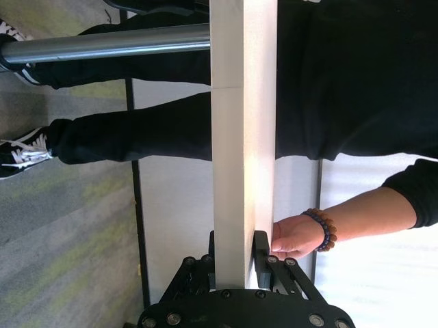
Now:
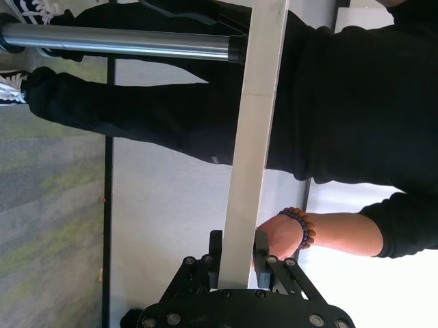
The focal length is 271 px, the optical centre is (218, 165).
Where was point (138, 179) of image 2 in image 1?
[163, 180]
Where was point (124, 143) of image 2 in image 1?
hidden
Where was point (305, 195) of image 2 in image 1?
[318, 180]
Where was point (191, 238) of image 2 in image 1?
hidden
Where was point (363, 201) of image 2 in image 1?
[372, 180]
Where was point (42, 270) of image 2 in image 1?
[91, 268]
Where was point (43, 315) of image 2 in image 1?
[97, 306]
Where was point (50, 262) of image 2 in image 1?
[97, 260]
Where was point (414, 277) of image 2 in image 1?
[429, 245]
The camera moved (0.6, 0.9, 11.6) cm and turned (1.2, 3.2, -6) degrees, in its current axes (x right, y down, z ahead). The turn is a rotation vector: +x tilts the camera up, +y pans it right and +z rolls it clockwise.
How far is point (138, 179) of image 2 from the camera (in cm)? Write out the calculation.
Same point in image 1: (163, 180)
Lens distortion: small
Without the rotation = (163, 180) rotated by (-1.2, -3.2, 6) degrees = (145, 179)
Disparity in x = 145 - 138 = 7 px, too small to triangulate
Depth by eye ≈ 135.0 cm
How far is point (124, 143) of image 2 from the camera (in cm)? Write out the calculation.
Same point in image 1: hidden, so can't triangulate
Depth by eye ≈ 134.1 cm
